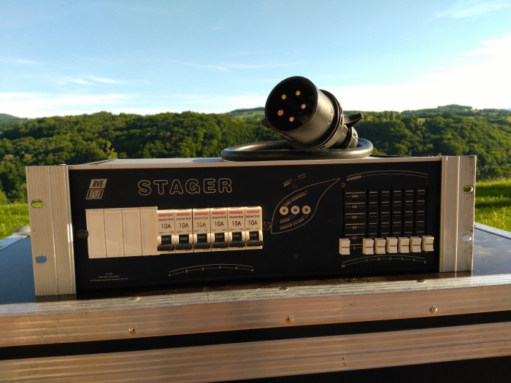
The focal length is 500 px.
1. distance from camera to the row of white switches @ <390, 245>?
55.7 centimetres.
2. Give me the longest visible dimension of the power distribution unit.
47.0 centimetres.
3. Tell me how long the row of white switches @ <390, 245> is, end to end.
10.5 centimetres.
